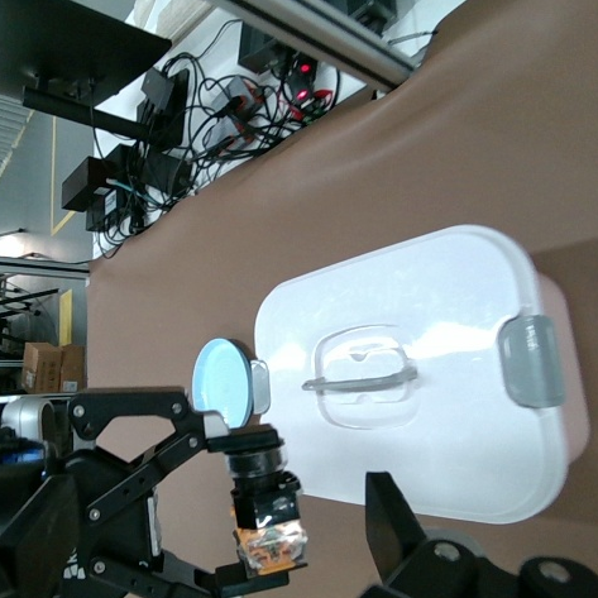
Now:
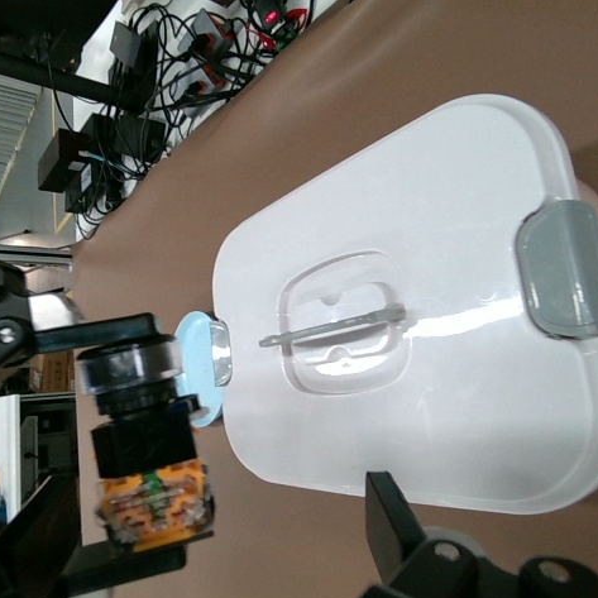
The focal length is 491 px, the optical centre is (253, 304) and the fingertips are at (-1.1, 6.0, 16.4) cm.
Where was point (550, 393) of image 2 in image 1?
[517, 442]
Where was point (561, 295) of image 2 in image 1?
[527, 378]
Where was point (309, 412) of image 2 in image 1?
[337, 441]
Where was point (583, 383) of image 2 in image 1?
[539, 438]
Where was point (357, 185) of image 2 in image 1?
[383, 274]
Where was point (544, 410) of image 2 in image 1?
[513, 453]
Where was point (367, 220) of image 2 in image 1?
[390, 302]
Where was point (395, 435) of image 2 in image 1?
[406, 463]
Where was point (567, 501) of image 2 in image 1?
[525, 515]
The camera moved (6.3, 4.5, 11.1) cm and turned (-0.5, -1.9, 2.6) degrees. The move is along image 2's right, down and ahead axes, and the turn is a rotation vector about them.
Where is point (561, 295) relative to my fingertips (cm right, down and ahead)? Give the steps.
In image 1: (527, 378)
Lens distortion: small
With the camera's turn undone = (527, 378) rotated by (0.5, 1.9, -2.6) degrees = (551, 362)
Disparity in y = 362 - 295 = 67 px
Pixels from centre = 362 - 304 = 58 px
Depth = (focal length · move down - pixels from centre · move ahead) / disparity = (491 · 4.5 - 58 · 11.1) / 67 = (2209.5 - 643.8) / 67 = 1565.7 / 67 = 23.4 cm
Right of the camera ≈ 14.9 cm
Down from the camera ≈ -0.4 cm
From the fingertips = (right, down, depth) - fingertips = (14.9, -0.4, 23.4) - (-1.1, 6.0, 16.4) = (16.0, -6.4, 7.0) cm
Between the fingers? no
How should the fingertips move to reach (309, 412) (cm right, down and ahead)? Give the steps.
In image 1: (337, 441)
Lens distortion: small
With the camera's turn undone = (337, 441) rotated by (0.5, 1.9, -2.6) degrees = (360, 433)
Disparity in x = 360 - 309 = 51 px
Pixels from centre = 360 - 253 = 107 px
Depth = (focal length · move right - pixels from centre · move ahead) / disparity = (491 · 6.3 - 107 · 11.1) / 51 = (3093.3 - 1187.7) / 51 = 1905.6 / 51 = 37.4 cm
Right of the camera = (x - centre x) · depth / focal length = (309 - 253) · 37.4 / 491 = 4.3 cm
Down from the camera = (y - centre y) · depth / focal length = (412 - 304) · 37.4 / 491 = 8.2 cm
From the fingertips = (right, down, depth) - fingertips = (4.3, 8.2, 37.4) - (-1.1, 6.0, 16.4) = (5.4, 2.2, 21.0) cm
Between the fingers? no
